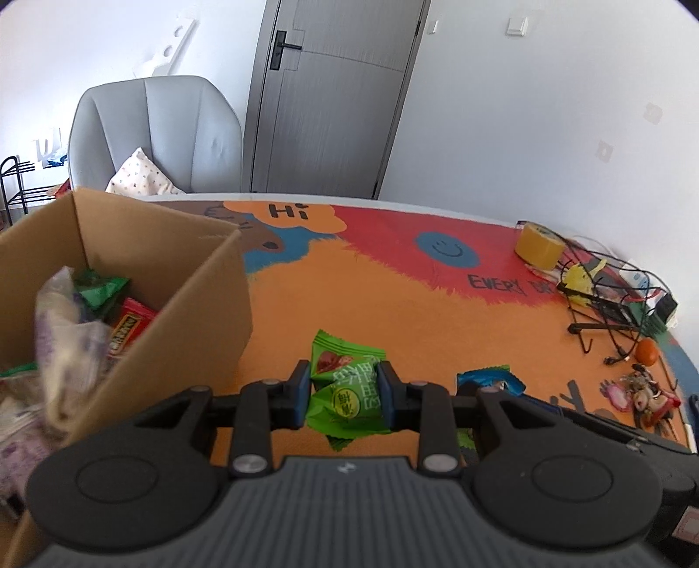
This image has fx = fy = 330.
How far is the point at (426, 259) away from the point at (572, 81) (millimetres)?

874

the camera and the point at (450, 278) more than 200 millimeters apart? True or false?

true

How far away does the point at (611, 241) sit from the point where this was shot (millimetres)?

629

